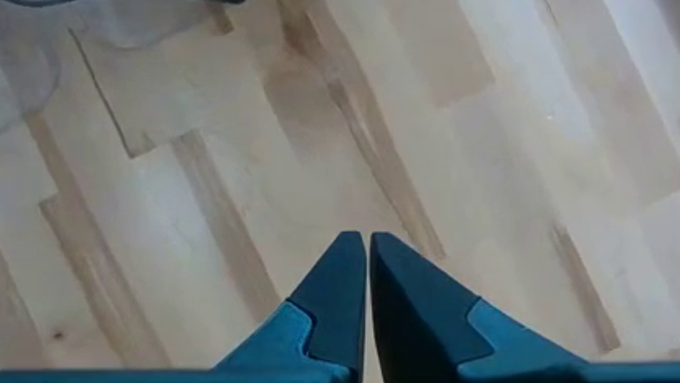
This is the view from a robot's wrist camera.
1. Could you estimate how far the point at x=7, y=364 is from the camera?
The distance between the lens and the point at x=7, y=364 is 29.4 cm.
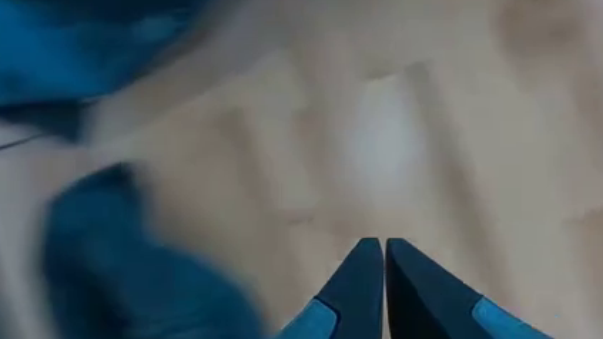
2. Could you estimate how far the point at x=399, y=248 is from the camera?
The distance between the lens and the point at x=399, y=248 is 9.7 cm.
